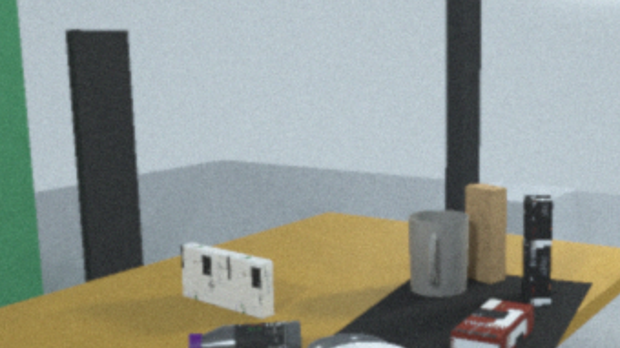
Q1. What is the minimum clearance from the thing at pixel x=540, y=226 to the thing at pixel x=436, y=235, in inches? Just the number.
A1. 2.9

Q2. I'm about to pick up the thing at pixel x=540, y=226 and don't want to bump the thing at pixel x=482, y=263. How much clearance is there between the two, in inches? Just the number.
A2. 2.3

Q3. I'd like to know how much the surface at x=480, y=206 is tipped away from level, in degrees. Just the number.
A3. 90

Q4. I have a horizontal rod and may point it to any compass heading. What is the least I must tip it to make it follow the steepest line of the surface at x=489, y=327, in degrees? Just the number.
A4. 1

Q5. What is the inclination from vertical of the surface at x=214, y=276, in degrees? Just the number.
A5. 0

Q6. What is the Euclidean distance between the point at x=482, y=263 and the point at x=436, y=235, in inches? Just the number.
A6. 4.9

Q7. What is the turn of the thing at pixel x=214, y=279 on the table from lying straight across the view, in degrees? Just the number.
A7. 44

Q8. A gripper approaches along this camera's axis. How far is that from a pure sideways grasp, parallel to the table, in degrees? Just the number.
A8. 9

